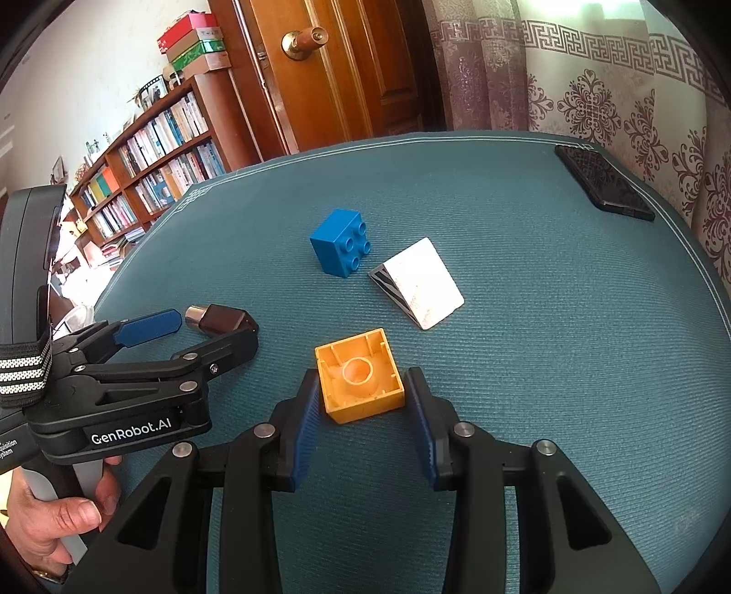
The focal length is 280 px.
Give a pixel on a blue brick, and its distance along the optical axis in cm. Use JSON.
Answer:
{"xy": [341, 249], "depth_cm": 16.4}

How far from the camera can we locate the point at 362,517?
0.291ft

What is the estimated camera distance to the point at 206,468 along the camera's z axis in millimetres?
63

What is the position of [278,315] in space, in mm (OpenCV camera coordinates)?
(-53, 6, 174)

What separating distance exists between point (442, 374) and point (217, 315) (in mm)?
135

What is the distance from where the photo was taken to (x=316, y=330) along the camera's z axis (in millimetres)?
158

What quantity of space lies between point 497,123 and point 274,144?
1004 millimetres

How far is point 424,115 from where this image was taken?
0.72 metres

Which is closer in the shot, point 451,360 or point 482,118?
point 451,360

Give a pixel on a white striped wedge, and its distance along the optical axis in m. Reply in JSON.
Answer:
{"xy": [423, 290], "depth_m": 0.141}

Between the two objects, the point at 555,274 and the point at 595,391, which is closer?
the point at 595,391

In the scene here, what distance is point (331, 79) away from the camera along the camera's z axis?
0.46 meters

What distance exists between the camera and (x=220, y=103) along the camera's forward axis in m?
0.80

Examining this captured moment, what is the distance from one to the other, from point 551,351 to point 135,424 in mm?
182

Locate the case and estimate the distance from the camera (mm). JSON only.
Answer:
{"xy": [219, 318], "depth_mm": 157}

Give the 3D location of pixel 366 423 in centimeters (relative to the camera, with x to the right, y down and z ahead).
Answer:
(0.2, 5.2, 11.7)

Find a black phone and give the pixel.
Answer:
(603, 188)

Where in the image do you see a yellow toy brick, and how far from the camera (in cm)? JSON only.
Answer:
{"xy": [361, 375], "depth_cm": 11.8}

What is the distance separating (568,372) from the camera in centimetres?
10.4

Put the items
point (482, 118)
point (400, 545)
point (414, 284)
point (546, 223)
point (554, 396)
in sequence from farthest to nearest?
point (482, 118) > point (546, 223) > point (414, 284) > point (554, 396) > point (400, 545)

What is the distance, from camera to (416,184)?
249 mm

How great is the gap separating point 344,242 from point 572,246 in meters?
0.16
